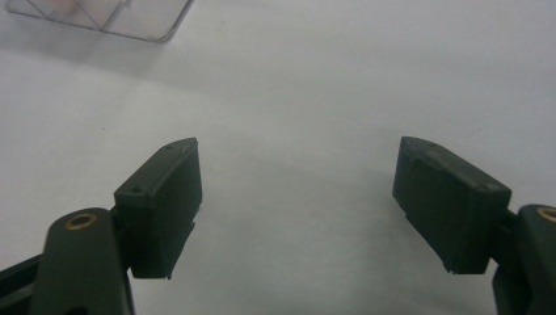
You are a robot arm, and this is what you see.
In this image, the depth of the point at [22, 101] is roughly 153 mm.
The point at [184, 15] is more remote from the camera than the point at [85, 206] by 39 mm.
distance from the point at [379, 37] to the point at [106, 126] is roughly 141 mm
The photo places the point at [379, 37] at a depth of 139 mm.
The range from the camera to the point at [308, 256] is 106 mm.
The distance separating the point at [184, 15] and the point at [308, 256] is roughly 146 mm.
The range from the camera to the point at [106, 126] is 140 mm.
